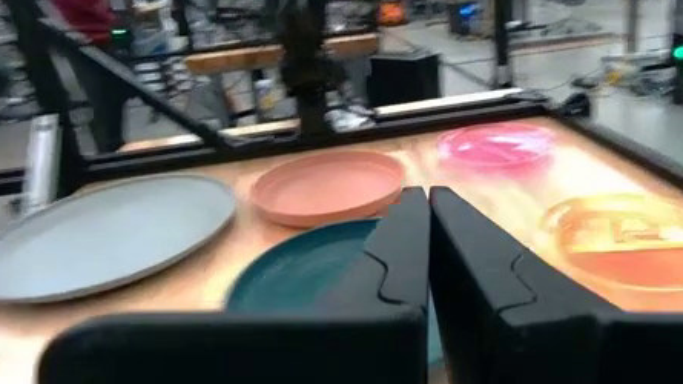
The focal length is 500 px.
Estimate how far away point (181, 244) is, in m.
0.502
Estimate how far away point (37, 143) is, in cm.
66.8
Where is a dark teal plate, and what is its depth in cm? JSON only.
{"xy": [289, 275], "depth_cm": 41.9}
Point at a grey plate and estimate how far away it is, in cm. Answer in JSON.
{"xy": [118, 231], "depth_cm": 55.4}
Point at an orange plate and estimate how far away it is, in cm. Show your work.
Location: (333, 188)
Edges: (252, 201), (403, 174)
Span in pixels = sqrt((403 - 252)^2 + (201 - 174)^2) = 153 px
Real span ≈ 18.0 cm
Distance from the camera = focal length * real span / span in pixels = 500 * 18.0 / 153 = 58.8 cm
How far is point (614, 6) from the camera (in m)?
5.379
